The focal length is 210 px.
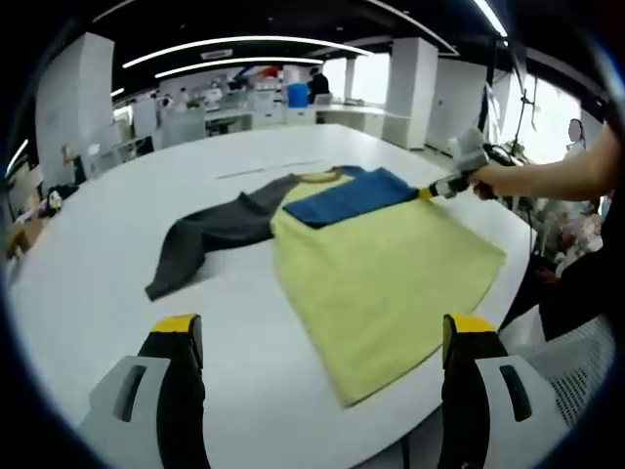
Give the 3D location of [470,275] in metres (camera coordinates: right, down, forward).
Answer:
(0.224, 0.068, 0.248)

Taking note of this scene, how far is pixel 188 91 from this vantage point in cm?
417.9

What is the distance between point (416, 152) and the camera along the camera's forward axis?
384.8 cm

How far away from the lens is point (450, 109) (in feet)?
11.667

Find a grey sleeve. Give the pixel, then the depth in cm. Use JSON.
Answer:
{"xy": [211, 234], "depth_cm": 26.3}

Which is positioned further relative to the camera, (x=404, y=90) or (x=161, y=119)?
(x=404, y=90)

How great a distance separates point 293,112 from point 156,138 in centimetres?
162.0

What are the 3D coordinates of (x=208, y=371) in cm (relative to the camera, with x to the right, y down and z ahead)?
(-10.3, 13.0, 13.6)

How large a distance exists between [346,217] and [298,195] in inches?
4.28

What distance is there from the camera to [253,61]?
14.897ft

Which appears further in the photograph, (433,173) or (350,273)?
(433,173)

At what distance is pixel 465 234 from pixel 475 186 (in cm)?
9.6

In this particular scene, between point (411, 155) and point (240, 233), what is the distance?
71.9cm

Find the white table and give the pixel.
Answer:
(107,293)

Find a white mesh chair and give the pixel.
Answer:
(576,362)

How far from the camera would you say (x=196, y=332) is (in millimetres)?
85

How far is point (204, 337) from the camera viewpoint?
0.164 m

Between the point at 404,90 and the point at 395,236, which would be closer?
the point at 395,236

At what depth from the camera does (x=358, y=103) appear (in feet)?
13.439

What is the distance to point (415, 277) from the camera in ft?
0.810
